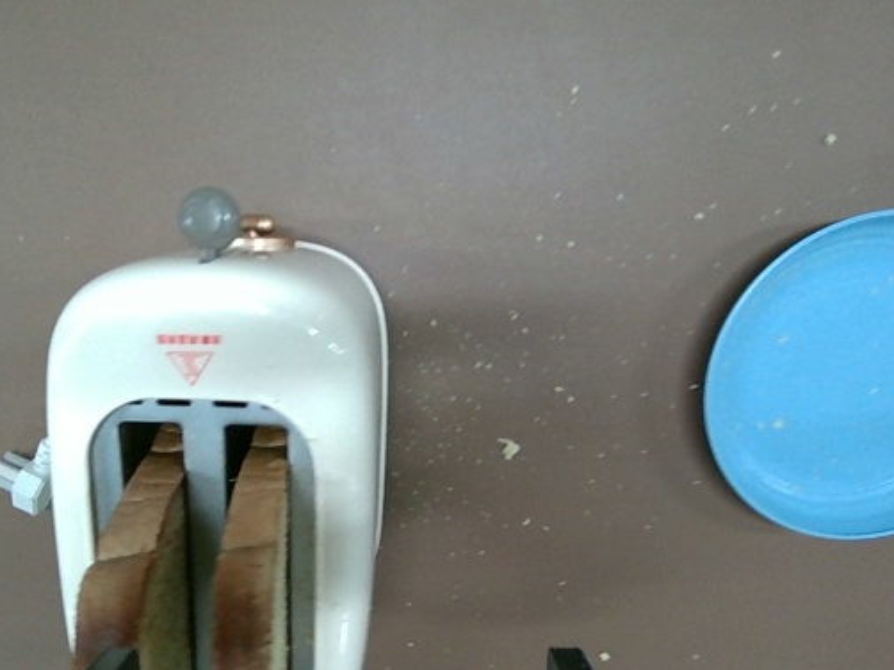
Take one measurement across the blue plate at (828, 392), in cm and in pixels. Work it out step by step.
True size ≈ 18.7 cm
Edges: (828, 228), (828, 537)
Size in pixels = 537 − 228 = 309 px
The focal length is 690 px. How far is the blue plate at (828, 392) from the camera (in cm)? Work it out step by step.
Depth = focal length × true size / size in pixels = 690 × 18.7 / 309 = 41.8 cm
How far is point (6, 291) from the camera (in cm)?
40.7
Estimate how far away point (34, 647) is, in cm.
47.0
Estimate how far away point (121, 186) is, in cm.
39.2
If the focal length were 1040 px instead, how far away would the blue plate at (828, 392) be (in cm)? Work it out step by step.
Depth = focal length × true size / size in pixels = 1040 × 18.7 / 309 = 62.9 cm
